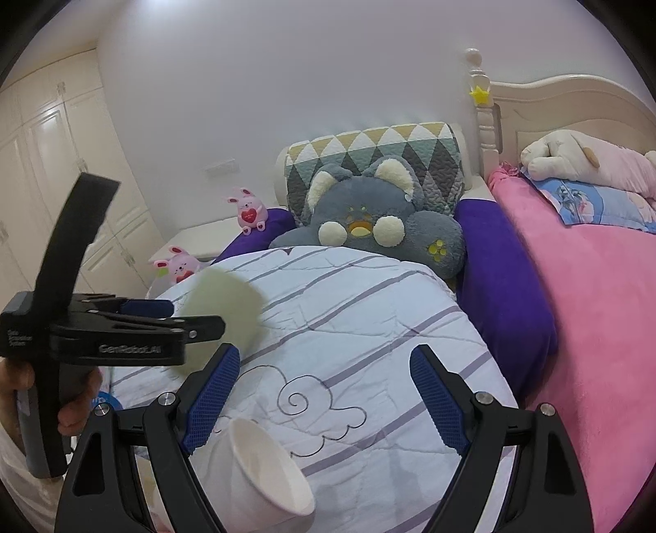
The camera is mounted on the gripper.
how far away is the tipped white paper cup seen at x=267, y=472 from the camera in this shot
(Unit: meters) 0.101 meters
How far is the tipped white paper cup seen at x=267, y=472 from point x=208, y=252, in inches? 47.1 inches
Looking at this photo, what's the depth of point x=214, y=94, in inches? 36.1 inches
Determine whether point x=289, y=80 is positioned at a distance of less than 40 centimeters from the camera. No
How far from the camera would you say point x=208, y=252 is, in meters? 1.145 meters
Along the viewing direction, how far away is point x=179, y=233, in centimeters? 161.4 centimeters
